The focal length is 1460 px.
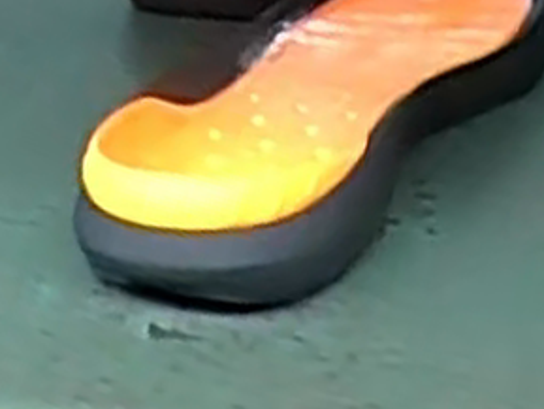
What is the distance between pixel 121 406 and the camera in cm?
44.8

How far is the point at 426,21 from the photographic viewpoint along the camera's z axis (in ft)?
2.088

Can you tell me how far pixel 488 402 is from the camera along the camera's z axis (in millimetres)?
444

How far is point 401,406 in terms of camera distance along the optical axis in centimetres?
44.3

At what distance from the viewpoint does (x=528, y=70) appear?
2.010 ft

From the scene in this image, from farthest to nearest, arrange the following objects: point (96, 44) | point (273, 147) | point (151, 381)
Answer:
point (96, 44)
point (273, 147)
point (151, 381)

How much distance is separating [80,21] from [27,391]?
0.283 meters

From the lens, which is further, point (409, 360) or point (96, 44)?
point (96, 44)

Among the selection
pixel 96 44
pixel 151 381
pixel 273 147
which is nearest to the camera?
pixel 151 381

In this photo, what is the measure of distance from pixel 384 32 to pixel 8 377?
24.7cm

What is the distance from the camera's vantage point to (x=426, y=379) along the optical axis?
1.489ft

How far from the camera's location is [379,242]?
521 millimetres

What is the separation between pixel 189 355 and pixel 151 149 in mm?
87

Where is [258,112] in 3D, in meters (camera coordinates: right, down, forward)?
(-0.005, -0.035, 0.556)

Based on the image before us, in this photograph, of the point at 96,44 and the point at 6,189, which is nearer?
the point at 6,189

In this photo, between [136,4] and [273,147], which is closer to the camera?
[273,147]

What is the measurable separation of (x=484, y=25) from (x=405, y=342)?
0.667 ft

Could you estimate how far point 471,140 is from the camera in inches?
23.03

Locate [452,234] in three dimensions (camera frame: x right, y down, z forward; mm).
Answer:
(65, 11, 528)

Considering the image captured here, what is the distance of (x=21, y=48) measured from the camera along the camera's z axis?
2.220 ft

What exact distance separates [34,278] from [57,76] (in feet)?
0.539

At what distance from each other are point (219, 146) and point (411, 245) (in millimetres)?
78

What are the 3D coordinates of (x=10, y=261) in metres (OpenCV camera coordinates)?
(-0.093, 0.020, 0.521)
